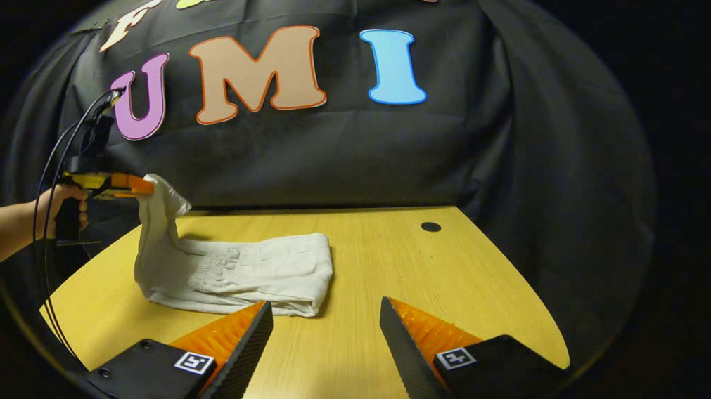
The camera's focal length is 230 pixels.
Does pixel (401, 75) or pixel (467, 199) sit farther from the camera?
Pixel (467, 199)
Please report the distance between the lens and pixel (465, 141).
0.618 m
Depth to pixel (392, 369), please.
0.208 m
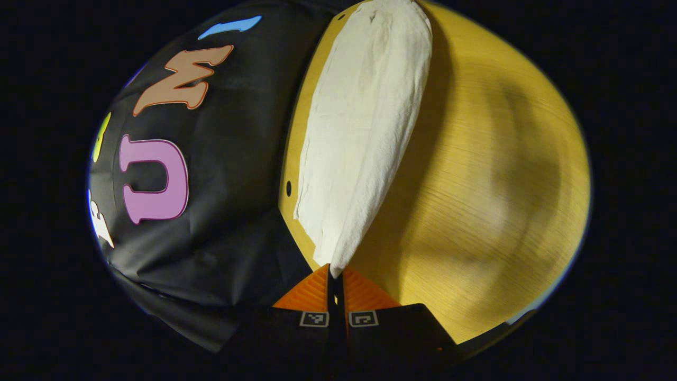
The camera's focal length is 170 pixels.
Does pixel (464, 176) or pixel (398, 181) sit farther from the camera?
Pixel (398, 181)
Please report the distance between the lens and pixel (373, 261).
0.209 m
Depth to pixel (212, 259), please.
0.490 m
